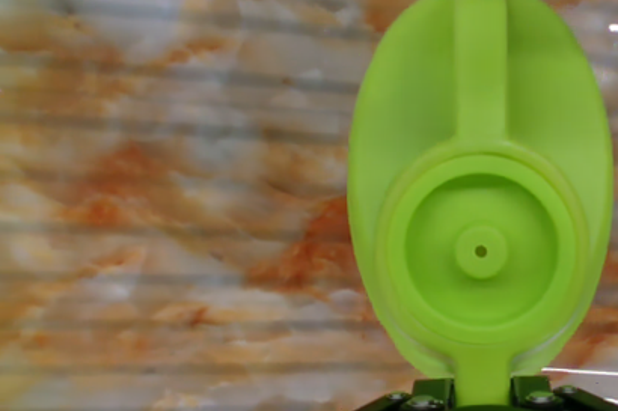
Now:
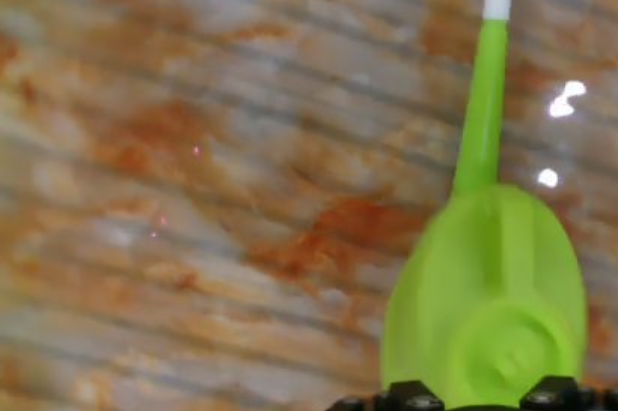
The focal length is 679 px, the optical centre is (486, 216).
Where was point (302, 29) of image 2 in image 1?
[238, 37]
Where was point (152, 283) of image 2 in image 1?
[163, 326]
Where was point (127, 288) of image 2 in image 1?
[140, 336]
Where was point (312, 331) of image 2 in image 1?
[333, 332]
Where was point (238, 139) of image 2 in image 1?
[205, 167]
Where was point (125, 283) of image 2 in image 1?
[137, 332]
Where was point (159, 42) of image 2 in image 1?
[92, 88]
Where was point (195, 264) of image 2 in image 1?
[200, 298]
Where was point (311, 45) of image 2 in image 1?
[252, 52]
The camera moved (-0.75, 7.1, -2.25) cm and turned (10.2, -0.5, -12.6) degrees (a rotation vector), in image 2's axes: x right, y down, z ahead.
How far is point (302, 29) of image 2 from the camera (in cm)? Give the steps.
Match in image 1: (238, 37)
Lens distortion: small
With the camera's turn undone = (238, 37) rotated by (-10.2, 0.5, 12.6) degrees = (284, 115)
Parallax in y = 115 - 29 = 86 px
Pixels from centre = 115 - 216 = -101 px
Depth = (focal length · move down - pixels from centre · move ahead) / parallax = (679 · 7.1 - (-101) · (-2.25)) / 86 = (4820.9 - 227.25) / 86 = 4593.65 / 86 = 53.4 cm
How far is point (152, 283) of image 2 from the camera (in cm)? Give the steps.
Match in image 1: (163, 326)
Lens distortion: small
With the camera's turn undone = (163, 326) rotated by (-10.2, 0.5, 12.6) degrees = (128, 377)
Parallax in y = 377 - 283 = 94 px
Pixels from centre = 377 - 216 = 161 px
Depth = (focal length · move down - pixels from centre · move ahead) / parallax = (679 · 7.1 - 161 · (-2.25)) / 94 = (4820.9 - (-362.25)) / 94 = 5183.15 / 94 = 55.1 cm
